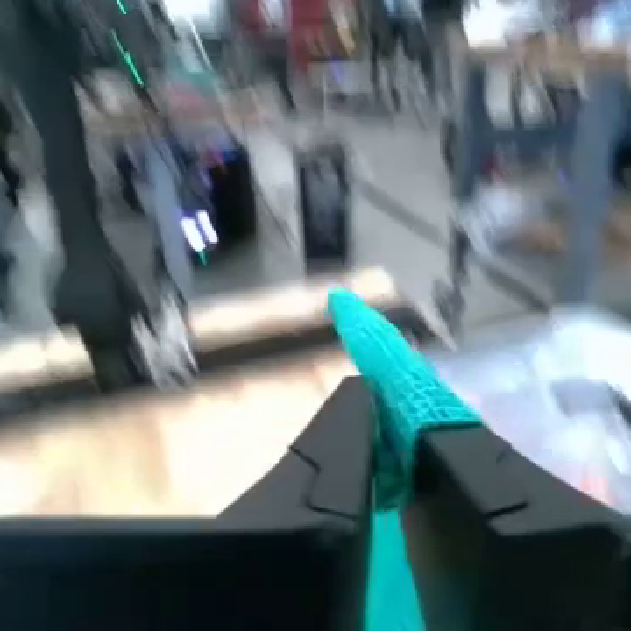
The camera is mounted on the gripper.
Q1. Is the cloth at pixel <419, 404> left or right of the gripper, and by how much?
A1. Right by 0.004 m

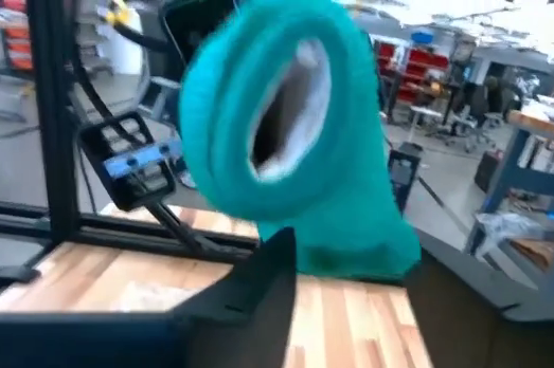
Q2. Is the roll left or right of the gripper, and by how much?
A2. Left by 0.018 m

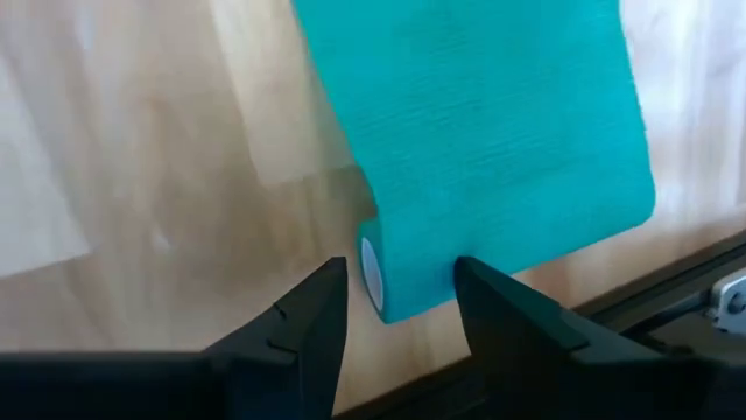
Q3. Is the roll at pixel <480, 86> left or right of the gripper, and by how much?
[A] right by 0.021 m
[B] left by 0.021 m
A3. A

